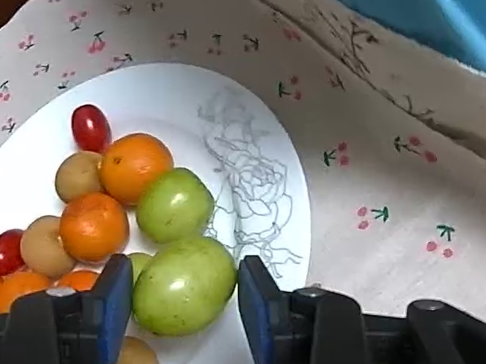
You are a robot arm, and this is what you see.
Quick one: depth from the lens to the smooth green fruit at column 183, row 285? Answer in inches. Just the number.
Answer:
5.5
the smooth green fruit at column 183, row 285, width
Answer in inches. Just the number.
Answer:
1.0
